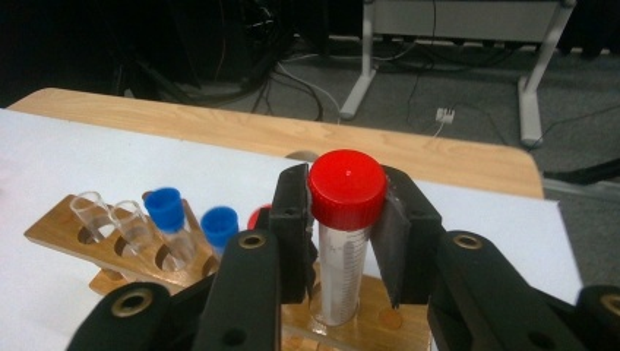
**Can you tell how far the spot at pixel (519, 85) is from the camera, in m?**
Looks like 1.479 metres.

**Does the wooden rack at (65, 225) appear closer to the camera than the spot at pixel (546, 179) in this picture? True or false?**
true

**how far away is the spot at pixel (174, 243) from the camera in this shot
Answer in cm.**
Looks like 16.6 centimetres.

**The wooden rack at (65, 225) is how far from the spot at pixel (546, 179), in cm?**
Approximately 135.5 centimetres.

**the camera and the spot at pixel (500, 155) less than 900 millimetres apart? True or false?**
true

